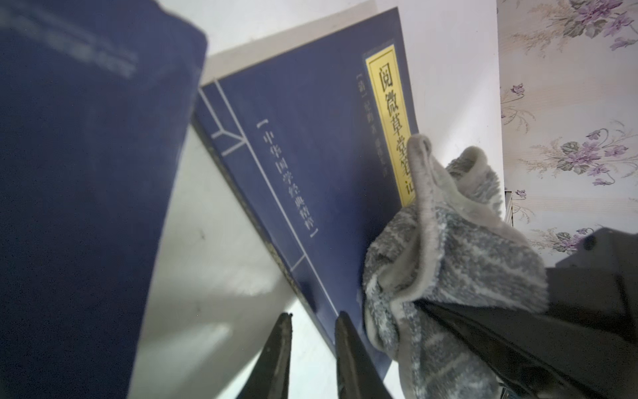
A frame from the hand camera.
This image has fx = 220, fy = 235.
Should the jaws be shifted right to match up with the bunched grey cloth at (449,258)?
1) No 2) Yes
2
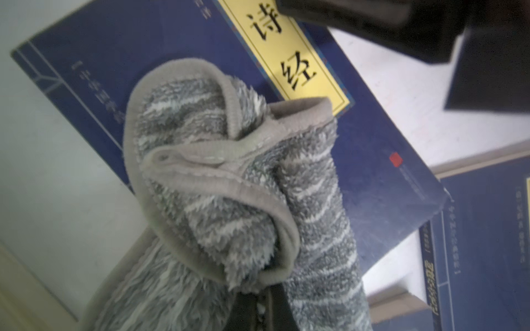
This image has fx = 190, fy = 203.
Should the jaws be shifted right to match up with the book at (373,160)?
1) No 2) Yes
2
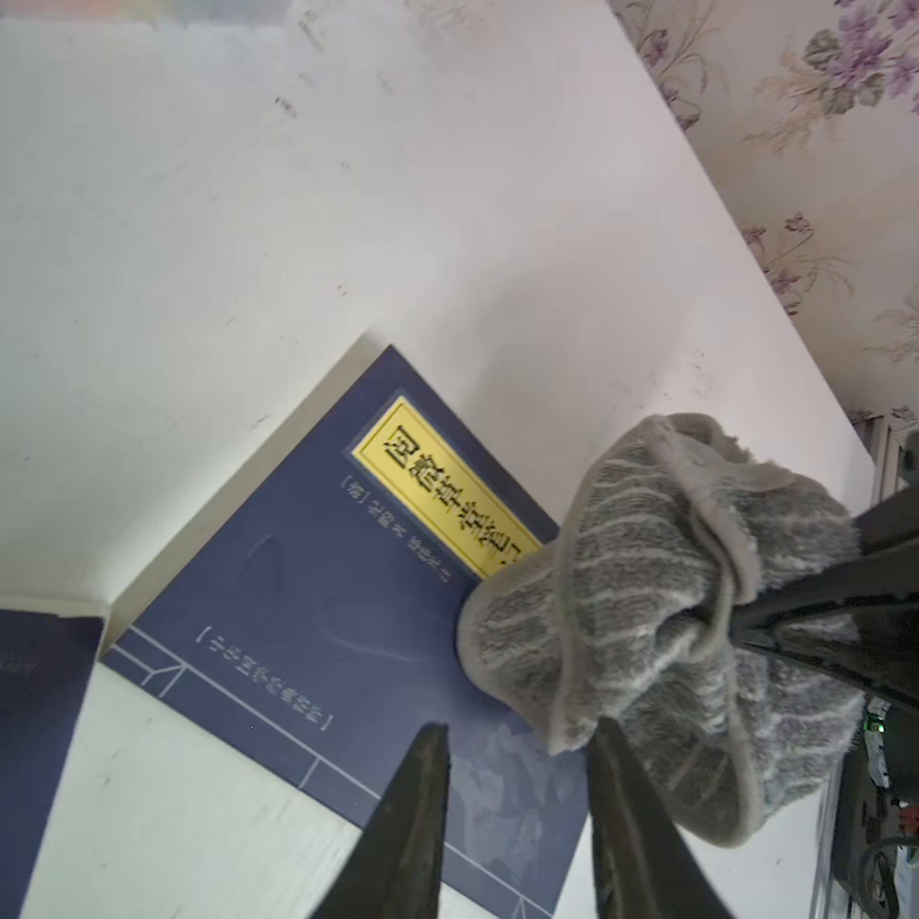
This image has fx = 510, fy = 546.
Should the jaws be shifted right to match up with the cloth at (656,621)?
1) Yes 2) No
1
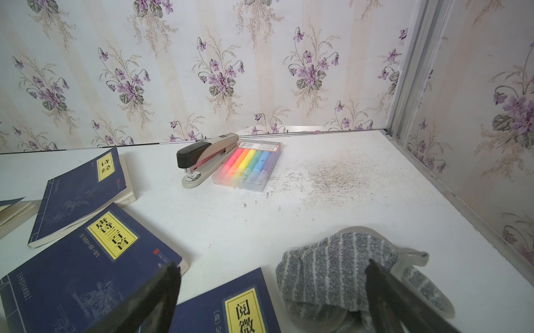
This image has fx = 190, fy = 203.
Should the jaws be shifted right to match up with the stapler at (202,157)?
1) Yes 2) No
2
